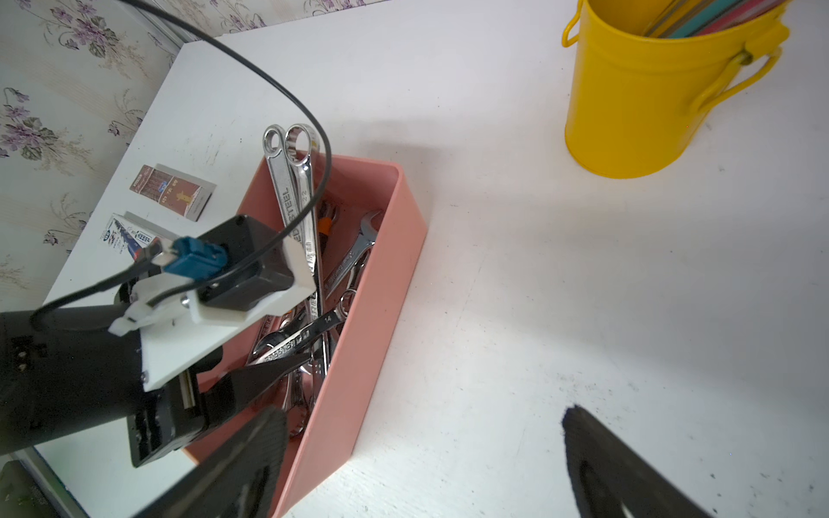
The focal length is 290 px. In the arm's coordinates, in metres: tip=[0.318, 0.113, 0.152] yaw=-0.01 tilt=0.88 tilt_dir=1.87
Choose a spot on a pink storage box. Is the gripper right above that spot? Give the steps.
Pink storage box: at (372, 335)
Going straight down, the gripper lands at: (481, 395)
Error right in the picture ≈ -0.077 m
Error up in the picture ≈ 0.041 m
Picture right, in the arm's axes = (cos(yaw), sin(yaw)) = (cos(-0.01), sin(-0.01)) = (1.000, -0.010)
Picture up, in the arm's axes = (-sin(yaw), cos(yaw)) = (0.010, 1.000)
Move = error right × picture right + error up × picture up = -0.077 × (1.000, -0.010) + 0.041 × (0.010, 1.000) = (-0.077, 0.042) m
Target = tip + move = (0.318, 0.113) + (-0.077, 0.042) = (0.241, 0.155) m
Distance to move = √((-0.077)² + 0.042²) = 0.088 m
Lined up (within 0.02 m)? 0.088 ≥ 0.02, so no
